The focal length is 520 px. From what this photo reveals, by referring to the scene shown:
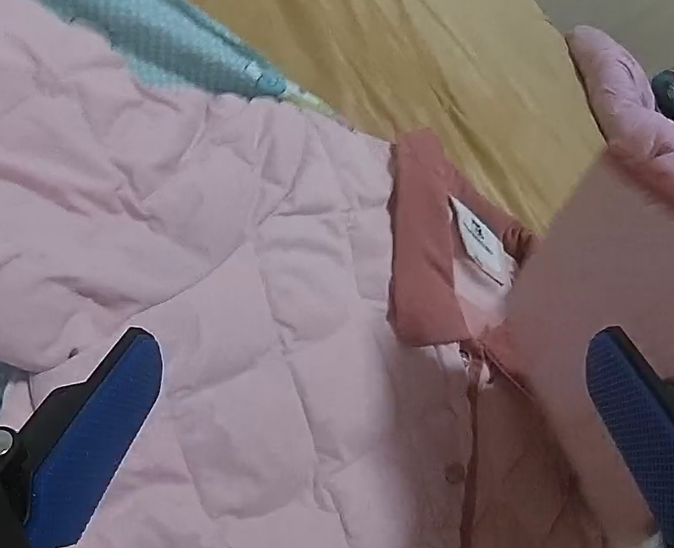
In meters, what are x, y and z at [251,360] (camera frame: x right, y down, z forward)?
(-0.045, 0.047, 0.273)

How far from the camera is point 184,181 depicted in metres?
0.27

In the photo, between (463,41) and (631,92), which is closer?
(463,41)

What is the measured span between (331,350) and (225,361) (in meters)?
0.07

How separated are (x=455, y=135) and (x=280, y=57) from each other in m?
0.26

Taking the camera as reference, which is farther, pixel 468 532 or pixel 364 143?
pixel 364 143

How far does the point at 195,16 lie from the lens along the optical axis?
0.34 meters

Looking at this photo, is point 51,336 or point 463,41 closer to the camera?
point 51,336

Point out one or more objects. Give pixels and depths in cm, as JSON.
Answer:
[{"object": "rose collar", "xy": [427, 237], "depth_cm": 37.7}, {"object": "pink quilted jacket", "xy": [203, 297], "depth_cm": 25.8}]

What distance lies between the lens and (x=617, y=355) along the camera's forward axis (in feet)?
0.33

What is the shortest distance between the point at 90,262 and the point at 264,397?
11.3 centimetres

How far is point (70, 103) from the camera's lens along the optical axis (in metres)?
0.22

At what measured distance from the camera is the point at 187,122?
278 millimetres

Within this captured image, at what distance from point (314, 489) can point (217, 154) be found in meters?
0.20

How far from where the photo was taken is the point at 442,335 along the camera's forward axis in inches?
14.75

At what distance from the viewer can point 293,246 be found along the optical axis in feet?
1.02

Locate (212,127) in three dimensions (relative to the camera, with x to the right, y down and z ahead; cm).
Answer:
(-7.6, -8.6, 29.8)

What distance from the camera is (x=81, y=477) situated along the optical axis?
7.9cm
